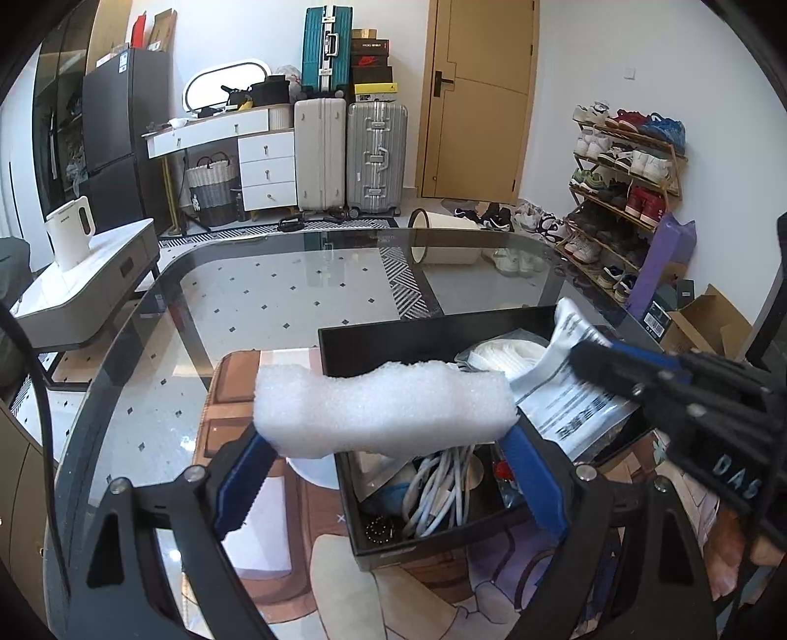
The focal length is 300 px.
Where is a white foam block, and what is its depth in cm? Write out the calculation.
Pixel: (397, 409)
Opposite edges: (384, 364), (386, 455)
Span in the image = √((386 - 384)² + (455 - 364)²) = 91 px
Actual span ≈ 3.1 cm
Depth = focal length · actual span / span in the image = 300 · 3.1 / 91 = 10.2 cm
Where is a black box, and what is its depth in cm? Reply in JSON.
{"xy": [356, 349], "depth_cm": 17.4}
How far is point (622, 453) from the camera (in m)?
0.114
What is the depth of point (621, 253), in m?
1.167
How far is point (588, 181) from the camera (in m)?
1.288
